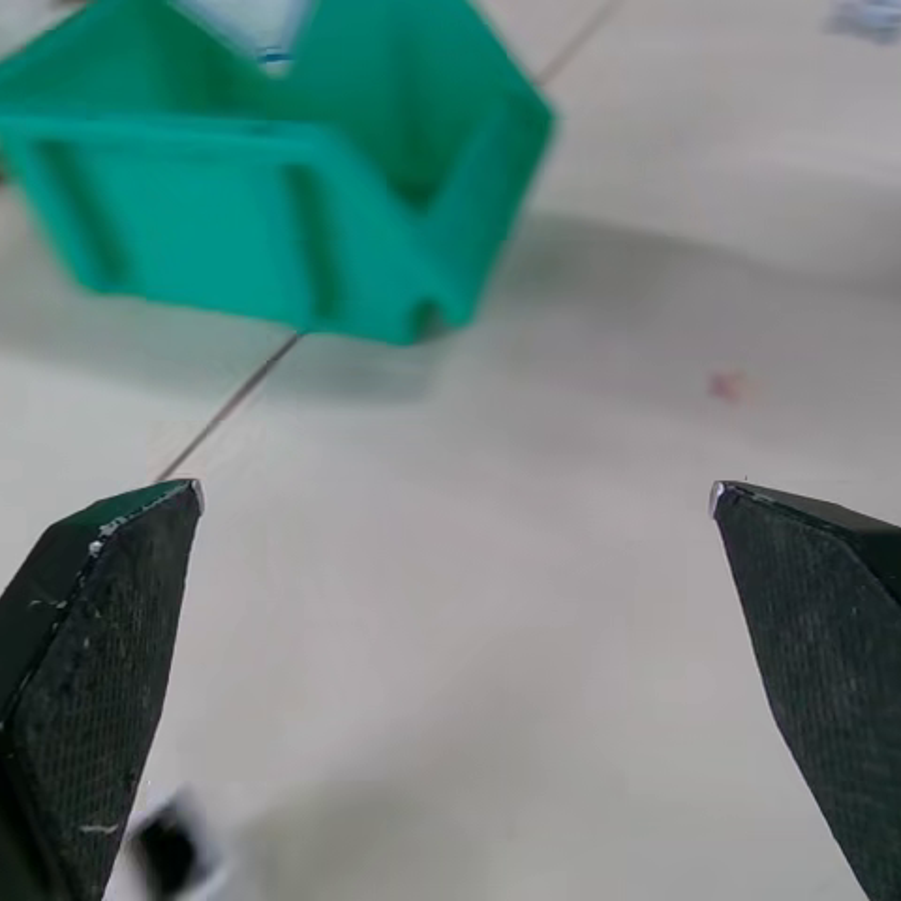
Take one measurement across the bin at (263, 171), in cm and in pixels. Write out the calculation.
Actual size ≈ 18.7 cm
Edges: (8, 171), (534, 171)
Size in pixels = 534 − 8 = 526 px
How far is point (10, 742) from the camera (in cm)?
5.6
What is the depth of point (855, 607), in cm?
7.1
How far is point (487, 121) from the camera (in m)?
0.26
